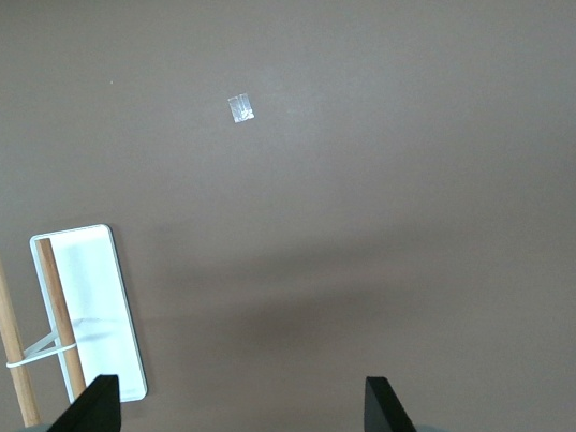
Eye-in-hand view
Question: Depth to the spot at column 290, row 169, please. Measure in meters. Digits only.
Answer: 0.516

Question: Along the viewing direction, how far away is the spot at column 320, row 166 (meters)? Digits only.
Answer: 0.516

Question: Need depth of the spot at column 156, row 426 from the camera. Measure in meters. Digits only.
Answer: 0.551

